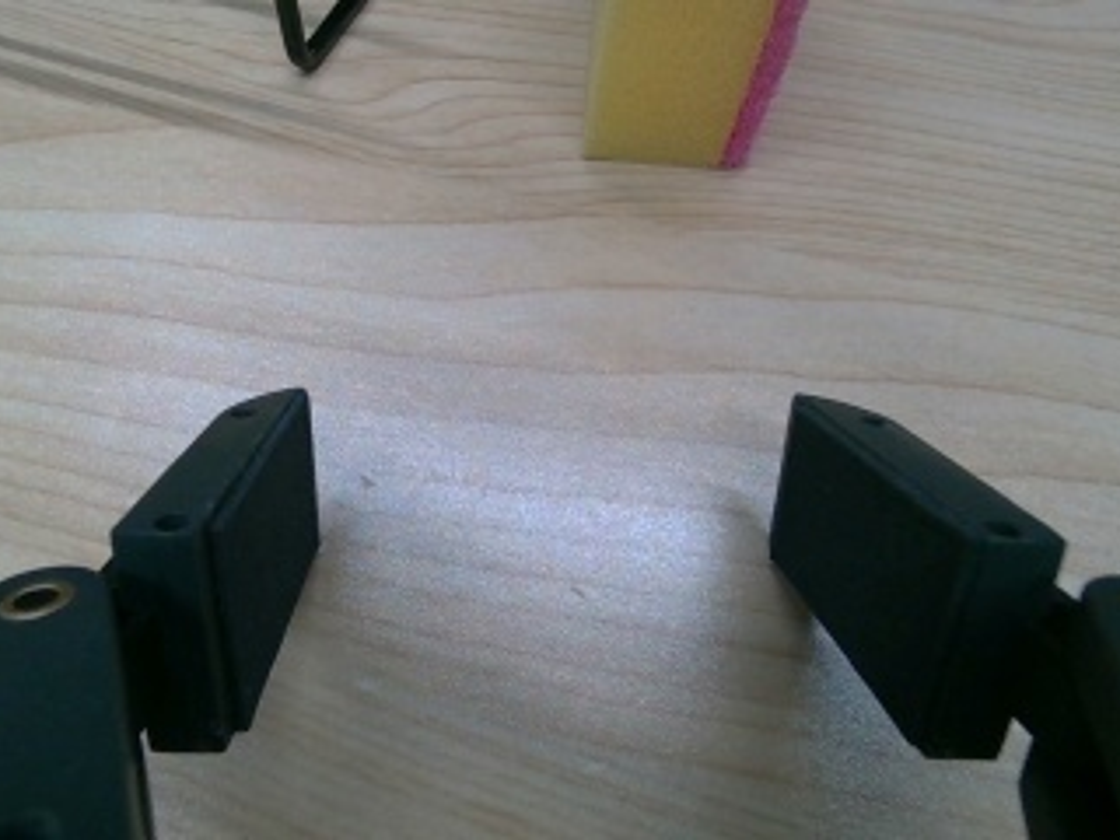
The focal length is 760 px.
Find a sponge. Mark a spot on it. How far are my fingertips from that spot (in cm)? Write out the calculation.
Where the fingertips would meet: pixel (545, 464), depth: about 11.2 cm
Sponge: pixel (687, 82), depth: about 12.6 cm
Forward = object depth - fingertip depth = 12.6 - 11.2 = 1.4 cm
Right of the fingertips: about 2.5 cm
Down from the fingertips: about -6.3 cm
Distance = sqrt(forward^2 + right^2 + down^2) = sqrt(1.4^2 + 2.5^2 + (-6.3)^2) = 6.9 cm
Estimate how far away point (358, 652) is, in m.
0.10
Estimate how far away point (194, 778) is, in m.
0.09
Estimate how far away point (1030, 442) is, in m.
0.12
